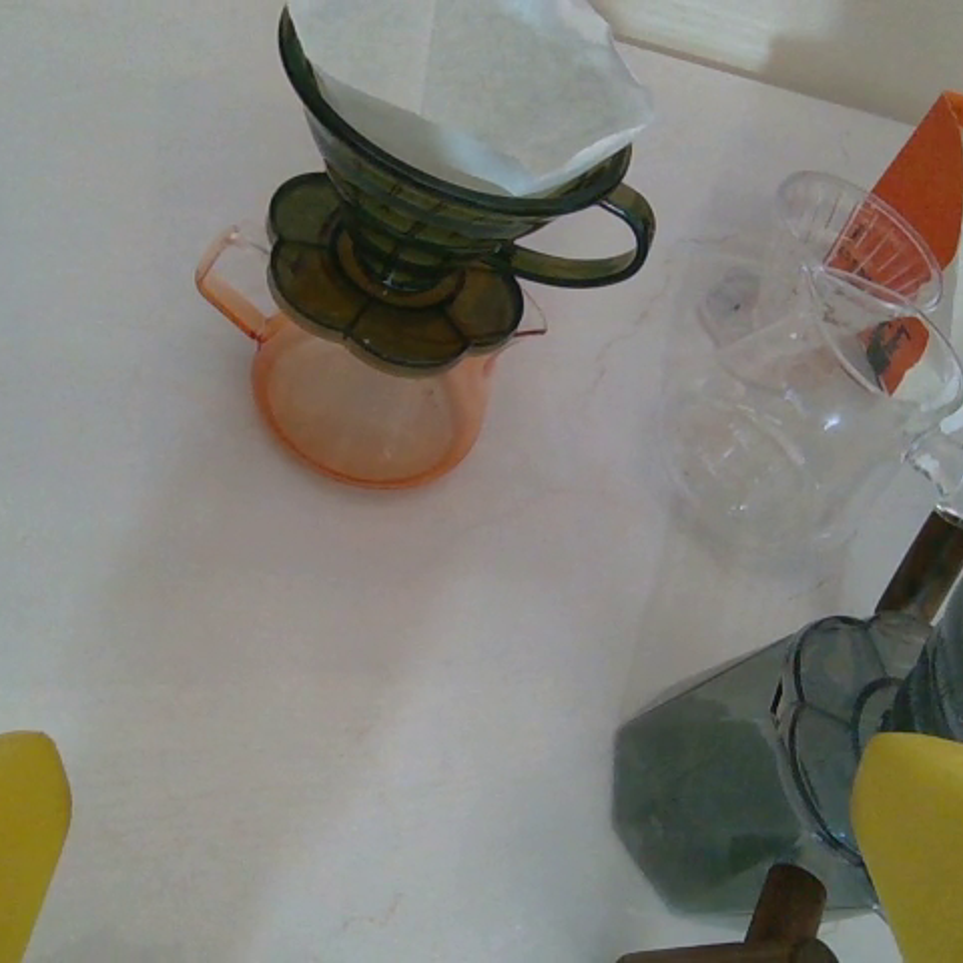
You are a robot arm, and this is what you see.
[request] If the brown handle at column 931, row 566 is towed to the right on screen, is it being pulled toward the dark dripper at column 448, row 179?
[reply] no
[request] Which side of the brown handle at column 931, row 566 would I tap, right or left as seen in the image, to move it farther from the dark dripper at column 448, row 179?
[reply] left
[request] Would the camera flash's light be weaker by the time it reached the dark dripper at column 448, row 179 than at the brown handle at column 931, row 566?
[reply] no
